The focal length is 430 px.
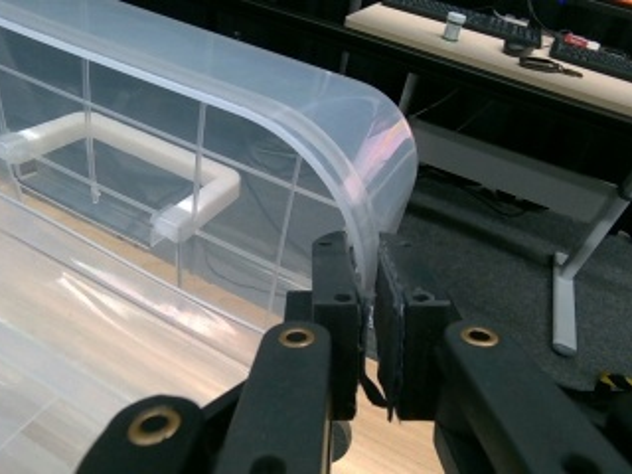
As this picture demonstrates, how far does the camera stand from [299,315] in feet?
0.291

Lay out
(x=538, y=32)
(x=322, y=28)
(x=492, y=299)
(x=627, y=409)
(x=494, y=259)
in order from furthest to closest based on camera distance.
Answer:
(x=494, y=259) → (x=492, y=299) → (x=538, y=32) → (x=322, y=28) → (x=627, y=409)

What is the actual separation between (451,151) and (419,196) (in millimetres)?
378

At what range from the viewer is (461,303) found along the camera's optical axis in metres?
1.420

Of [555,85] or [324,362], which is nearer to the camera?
[324,362]

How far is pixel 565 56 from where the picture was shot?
105.9 cm

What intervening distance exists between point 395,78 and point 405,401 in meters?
1.915

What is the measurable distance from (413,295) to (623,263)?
2.065 meters

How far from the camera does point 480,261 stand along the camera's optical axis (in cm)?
159.6

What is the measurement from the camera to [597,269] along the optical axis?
5.482ft

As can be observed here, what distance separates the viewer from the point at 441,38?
1014mm

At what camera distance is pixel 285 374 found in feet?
0.207

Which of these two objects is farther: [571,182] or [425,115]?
[425,115]

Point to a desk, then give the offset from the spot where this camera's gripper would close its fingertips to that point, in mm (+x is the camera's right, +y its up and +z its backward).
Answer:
[621, 91], offset (661, 326, -812)

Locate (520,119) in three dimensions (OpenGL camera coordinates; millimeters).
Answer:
(794, 456, -1643)

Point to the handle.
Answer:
(157, 155)

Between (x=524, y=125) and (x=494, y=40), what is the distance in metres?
0.658

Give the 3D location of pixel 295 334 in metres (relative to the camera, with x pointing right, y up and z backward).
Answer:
(-0.003, -0.017, -0.073)

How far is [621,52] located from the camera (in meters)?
1.200
